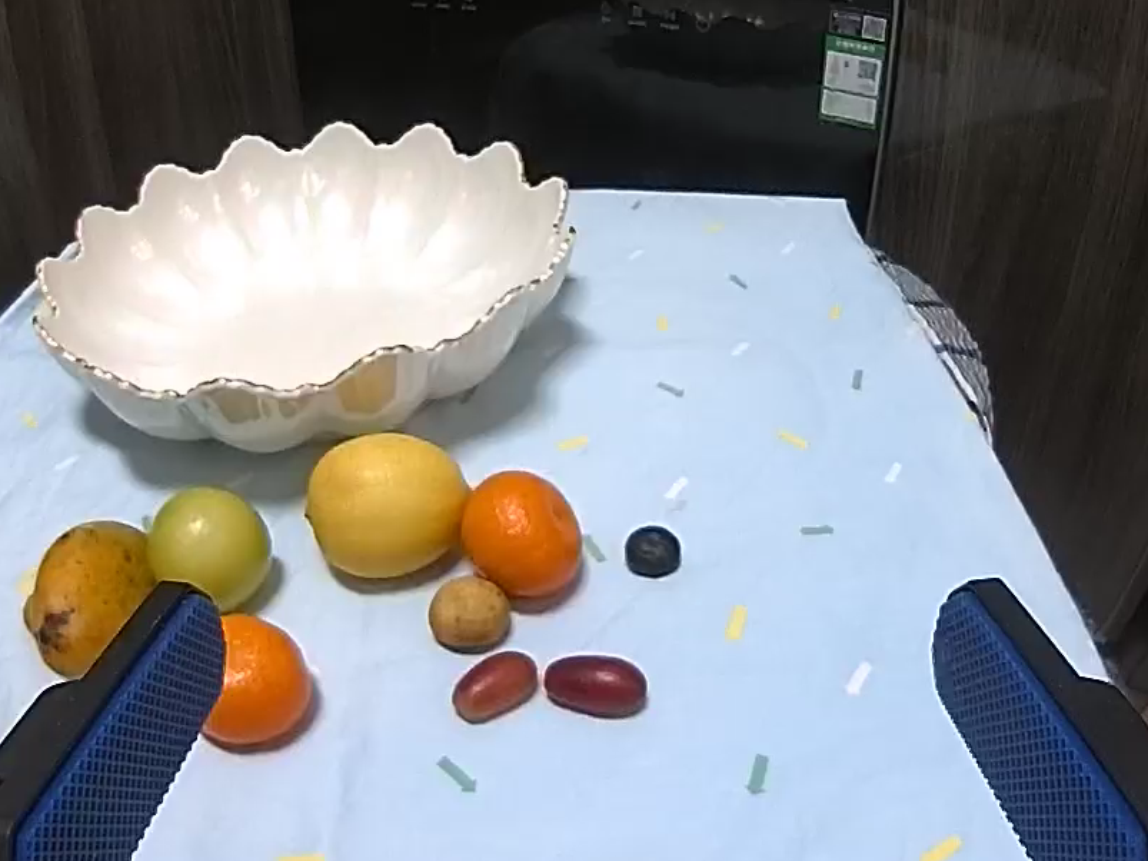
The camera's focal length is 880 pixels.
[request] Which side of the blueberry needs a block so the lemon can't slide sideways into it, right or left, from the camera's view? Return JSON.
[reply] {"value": "left"}
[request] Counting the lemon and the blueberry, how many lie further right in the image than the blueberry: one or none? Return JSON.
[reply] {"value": "none"}
